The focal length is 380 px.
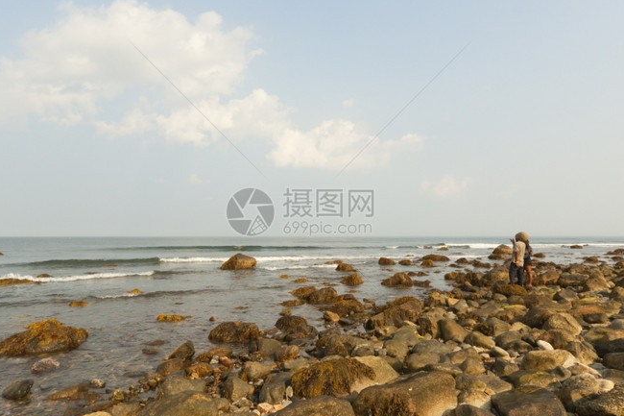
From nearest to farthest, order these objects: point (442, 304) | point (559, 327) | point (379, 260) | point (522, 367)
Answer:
1. point (522, 367)
2. point (559, 327)
3. point (442, 304)
4. point (379, 260)

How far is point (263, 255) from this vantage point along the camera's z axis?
48914 mm

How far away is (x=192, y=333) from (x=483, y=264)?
29.1 metres

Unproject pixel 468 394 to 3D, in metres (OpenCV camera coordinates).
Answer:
(2.23, 2.70, 5.53)

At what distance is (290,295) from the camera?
59.9 ft

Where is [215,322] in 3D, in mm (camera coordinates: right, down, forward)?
(-3330, 3967, 12961)

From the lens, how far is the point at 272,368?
8.30 metres

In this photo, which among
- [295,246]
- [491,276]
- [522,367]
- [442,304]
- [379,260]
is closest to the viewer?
[522,367]

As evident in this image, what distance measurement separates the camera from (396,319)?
12136 mm

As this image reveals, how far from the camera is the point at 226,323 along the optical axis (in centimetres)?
1133

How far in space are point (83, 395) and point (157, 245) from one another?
224ft

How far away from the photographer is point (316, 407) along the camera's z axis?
464 centimetres

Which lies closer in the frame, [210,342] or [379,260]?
[210,342]

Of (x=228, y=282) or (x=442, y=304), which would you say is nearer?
(x=442, y=304)

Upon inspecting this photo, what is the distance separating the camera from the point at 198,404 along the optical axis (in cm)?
561

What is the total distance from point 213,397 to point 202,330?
19.7 ft

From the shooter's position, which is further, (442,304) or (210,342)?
(442,304)

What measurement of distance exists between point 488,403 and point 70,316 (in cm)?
1427

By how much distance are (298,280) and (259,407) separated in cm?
1751

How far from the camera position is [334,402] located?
4.78 metres

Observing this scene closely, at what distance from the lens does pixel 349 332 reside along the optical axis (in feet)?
38.3

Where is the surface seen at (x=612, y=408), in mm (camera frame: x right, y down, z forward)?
(3454, 2327, 4481)

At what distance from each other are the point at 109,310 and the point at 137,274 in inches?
516
